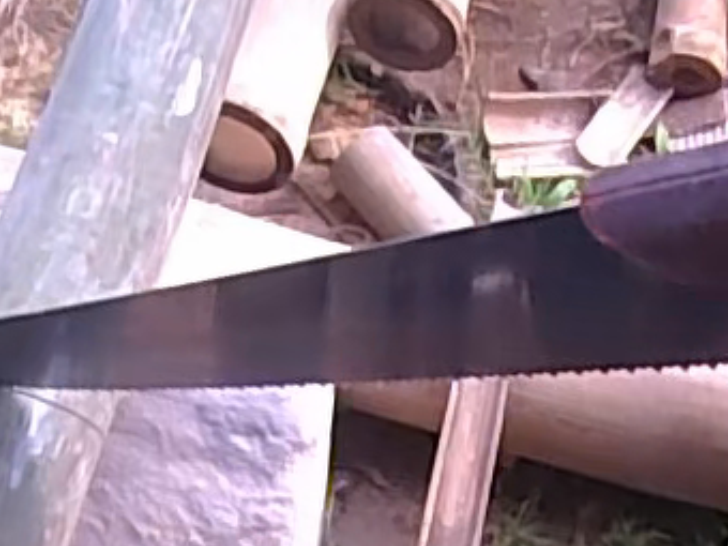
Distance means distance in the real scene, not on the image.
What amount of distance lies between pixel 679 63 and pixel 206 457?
0.482m

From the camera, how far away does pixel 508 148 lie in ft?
2.767

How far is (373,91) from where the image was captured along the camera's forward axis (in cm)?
86.9

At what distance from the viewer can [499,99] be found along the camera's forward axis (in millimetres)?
845

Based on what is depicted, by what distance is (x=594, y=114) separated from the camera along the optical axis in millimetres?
861

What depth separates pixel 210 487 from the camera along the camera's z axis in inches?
22.34

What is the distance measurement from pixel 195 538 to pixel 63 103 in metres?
0.210

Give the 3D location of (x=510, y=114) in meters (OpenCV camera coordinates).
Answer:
(0.104, -0.113, 0.851)

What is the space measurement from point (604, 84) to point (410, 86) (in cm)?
15.0

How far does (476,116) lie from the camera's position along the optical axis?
0.853 metres

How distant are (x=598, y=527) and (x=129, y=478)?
29.3cm

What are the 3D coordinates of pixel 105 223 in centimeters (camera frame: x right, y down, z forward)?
(-10.7, -2.1, 50.2)

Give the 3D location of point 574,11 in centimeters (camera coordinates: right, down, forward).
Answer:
(16.5, -20.4, 93.0)

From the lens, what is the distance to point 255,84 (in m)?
0.708

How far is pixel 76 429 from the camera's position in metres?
0.481

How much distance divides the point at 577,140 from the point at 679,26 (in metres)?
0.116

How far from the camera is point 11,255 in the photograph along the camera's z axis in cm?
49.2
